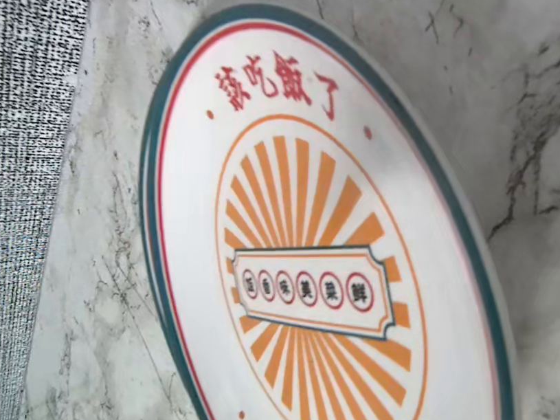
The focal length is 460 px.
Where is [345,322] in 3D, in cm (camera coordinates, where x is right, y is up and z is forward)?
(2.0, -3.1, 13.7)

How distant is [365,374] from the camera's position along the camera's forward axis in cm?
13.4

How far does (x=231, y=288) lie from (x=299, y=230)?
5.5cm

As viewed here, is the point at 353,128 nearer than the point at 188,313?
Yes

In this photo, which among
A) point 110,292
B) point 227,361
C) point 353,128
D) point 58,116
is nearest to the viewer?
point 353,128

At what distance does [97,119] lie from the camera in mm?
312

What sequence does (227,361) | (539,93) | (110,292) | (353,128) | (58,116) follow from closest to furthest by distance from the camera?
(539,93), (353,128), (227,361), (110,292), (58,116)

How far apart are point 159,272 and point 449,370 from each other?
0.154 m

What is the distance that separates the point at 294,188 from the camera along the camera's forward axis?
0.147m

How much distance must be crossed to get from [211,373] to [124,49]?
16.0 cm

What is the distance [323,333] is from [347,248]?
1.23 inches

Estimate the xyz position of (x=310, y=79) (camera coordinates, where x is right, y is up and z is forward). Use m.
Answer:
(0.009, 0.032, 0.122)

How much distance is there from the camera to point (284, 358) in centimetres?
17.0

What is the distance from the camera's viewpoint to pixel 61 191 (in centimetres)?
39.7

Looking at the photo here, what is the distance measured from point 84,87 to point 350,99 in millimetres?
248

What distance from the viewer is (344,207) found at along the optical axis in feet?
0.423

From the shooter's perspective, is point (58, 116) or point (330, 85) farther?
point (58, 116)

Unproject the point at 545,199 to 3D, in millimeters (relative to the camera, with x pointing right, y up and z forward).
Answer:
(62, 2, 97)

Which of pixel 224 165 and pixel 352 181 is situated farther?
pixel 224 165

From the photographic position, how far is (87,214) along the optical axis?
0.361m

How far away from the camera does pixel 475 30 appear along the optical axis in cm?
10.5

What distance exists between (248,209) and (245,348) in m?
0.057

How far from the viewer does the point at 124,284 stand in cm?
33.1
